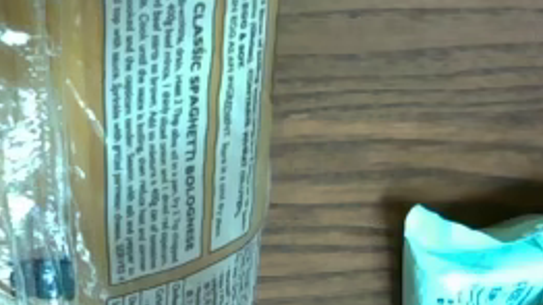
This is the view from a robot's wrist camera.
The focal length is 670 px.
* **point [413, 77] z distance from camera (cm):** 17
* **point [438, 243] distance to camera (cm):** 17
* **sensor-to-point [332, 177] distance (cm):** 17
* **estimated depth of point [401, 173] (cm):** 18
* **point [332, 177] ↔ point [125, 30] distance (cm):** 9
* **deeper object, point [125, 30] vs point [390, 148]:** point [390, 148]
* **spatial distance point [454, 303] to point [401, 173] (cm):** 3
* **distance between point [413, 77] and point [390, 148] (cm):** 2
